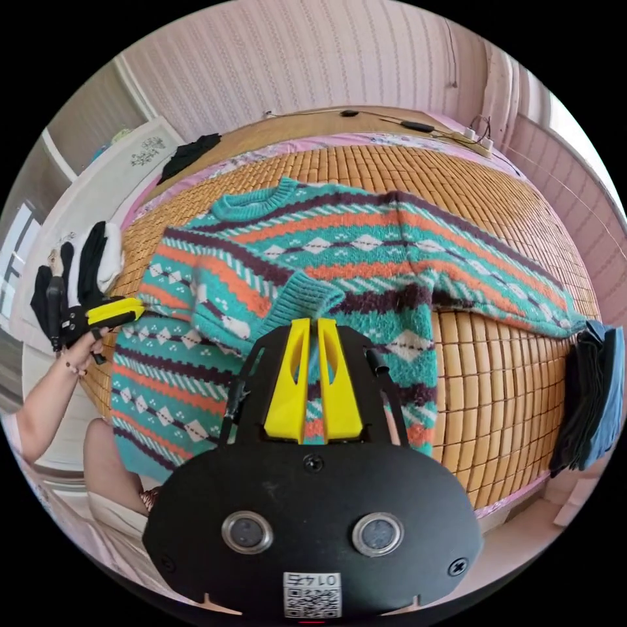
Pixel (467, 298) is at a depth of 17.0 cm.
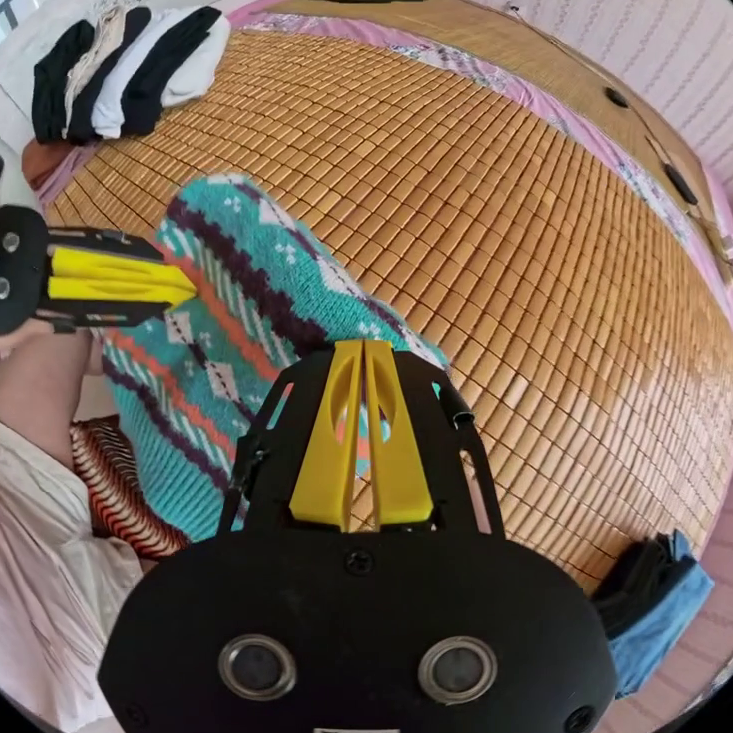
Pixel (536, 505) is at a depth of 29.9 cm.
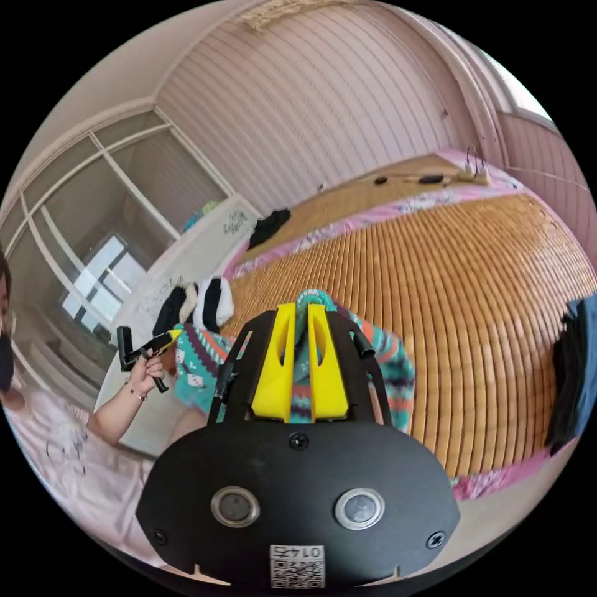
Pixel (322, 170) is at a depth of 142.5 cm.
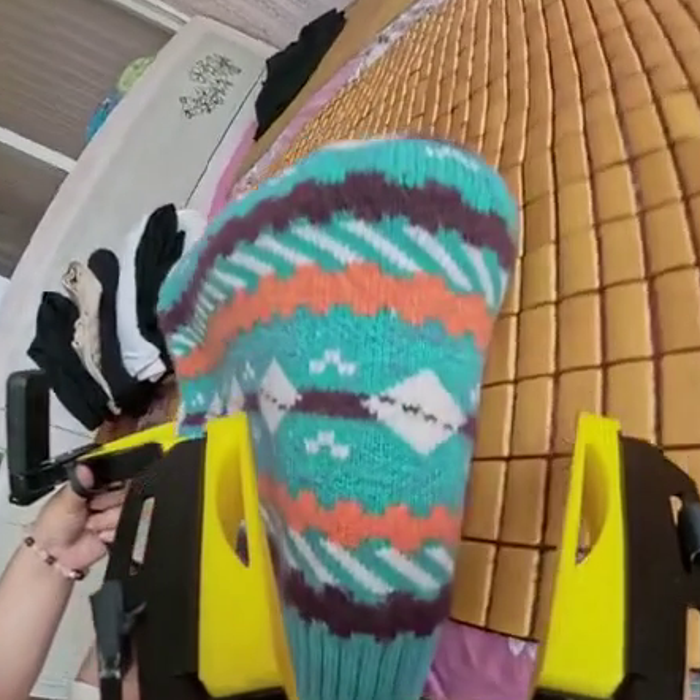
Pixel (208, 86) is at a depth of 162.1 cm.
